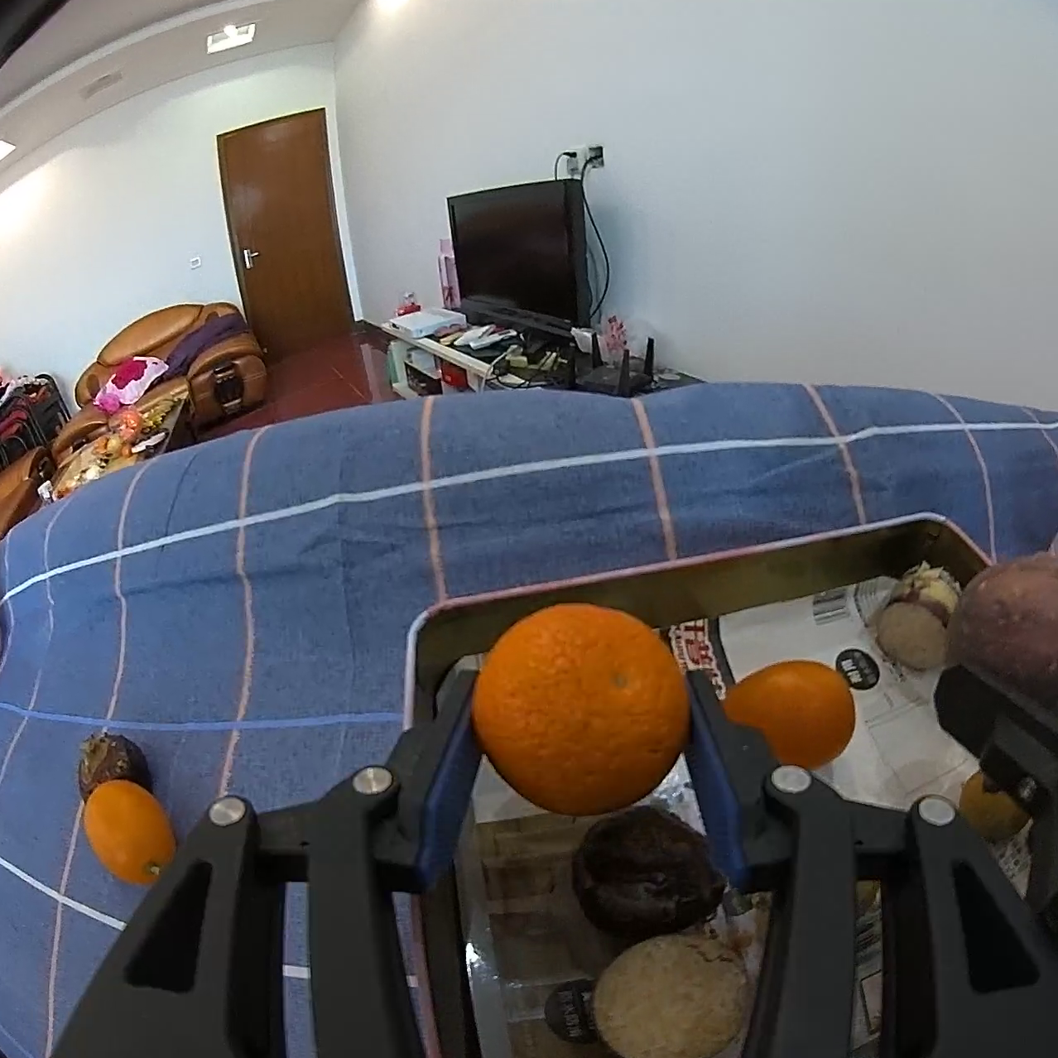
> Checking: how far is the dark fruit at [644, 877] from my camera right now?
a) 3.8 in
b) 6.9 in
a)
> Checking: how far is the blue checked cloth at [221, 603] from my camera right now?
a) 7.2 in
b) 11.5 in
a)
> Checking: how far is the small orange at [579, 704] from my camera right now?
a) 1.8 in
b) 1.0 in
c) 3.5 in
c)
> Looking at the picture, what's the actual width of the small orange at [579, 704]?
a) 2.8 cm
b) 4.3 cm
b)
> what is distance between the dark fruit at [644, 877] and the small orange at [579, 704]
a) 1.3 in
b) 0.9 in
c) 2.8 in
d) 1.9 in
d)
